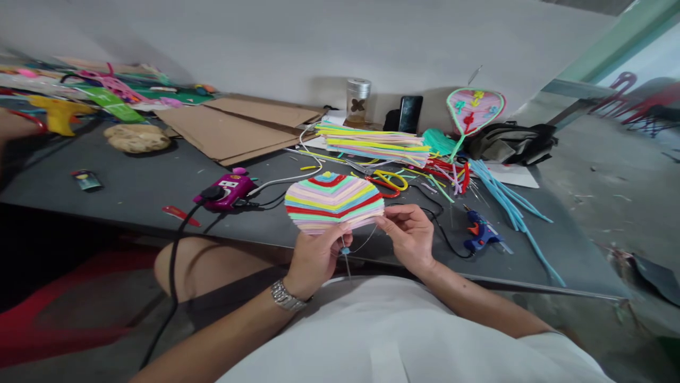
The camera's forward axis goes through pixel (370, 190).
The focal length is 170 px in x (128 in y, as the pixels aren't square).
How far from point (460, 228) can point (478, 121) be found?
406 millimetres

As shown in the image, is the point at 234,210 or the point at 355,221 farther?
the point at 234,210

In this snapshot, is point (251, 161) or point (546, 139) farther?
point (546, 139)

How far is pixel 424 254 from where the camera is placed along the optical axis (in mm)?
244

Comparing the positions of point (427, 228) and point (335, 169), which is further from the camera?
point (335, 169)

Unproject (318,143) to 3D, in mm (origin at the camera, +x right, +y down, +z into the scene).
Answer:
(-157, -189, 526)

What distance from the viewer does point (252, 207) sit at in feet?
1.179

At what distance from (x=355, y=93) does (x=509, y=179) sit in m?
0.591

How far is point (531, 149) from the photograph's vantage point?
54.8 centimetres

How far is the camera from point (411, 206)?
0.863ft

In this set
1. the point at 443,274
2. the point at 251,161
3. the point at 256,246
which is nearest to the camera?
the point at 443,274

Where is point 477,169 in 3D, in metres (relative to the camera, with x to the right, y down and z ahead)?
(0.334, -0.087, 0.539)

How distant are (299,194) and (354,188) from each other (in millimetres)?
80

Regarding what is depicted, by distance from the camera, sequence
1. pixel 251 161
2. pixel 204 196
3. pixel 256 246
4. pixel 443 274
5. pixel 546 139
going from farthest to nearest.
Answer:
pixel 546 139 > pixel 251 161 > pixel 256 246 > pixel 204 196 > pixel 443 274

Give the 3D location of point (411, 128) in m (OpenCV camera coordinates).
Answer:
(0.144, -0.288, 0.608)

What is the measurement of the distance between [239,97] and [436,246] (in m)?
0.898

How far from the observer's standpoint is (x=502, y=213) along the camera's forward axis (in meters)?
0.454

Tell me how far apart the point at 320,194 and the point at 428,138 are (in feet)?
1.594

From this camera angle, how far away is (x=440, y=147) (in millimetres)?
572

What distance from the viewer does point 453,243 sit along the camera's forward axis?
14.56 inches

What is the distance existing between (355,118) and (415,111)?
0.201 metres

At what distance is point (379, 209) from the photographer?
0.859 ft

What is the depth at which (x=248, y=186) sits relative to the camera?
38.4 centimetres
